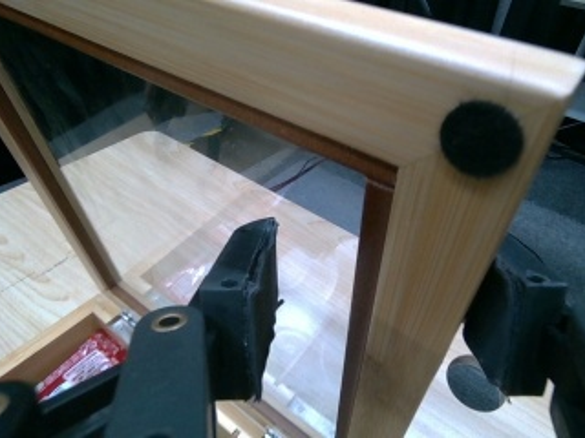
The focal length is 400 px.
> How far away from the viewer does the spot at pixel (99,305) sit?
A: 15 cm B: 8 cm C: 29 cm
C
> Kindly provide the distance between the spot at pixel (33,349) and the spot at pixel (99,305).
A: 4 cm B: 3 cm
A
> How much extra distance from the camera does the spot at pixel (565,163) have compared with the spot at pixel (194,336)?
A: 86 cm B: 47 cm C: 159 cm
C
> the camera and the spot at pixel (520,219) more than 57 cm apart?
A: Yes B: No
A
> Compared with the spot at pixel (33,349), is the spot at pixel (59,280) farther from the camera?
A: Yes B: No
A
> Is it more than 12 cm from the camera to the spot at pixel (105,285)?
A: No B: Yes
B
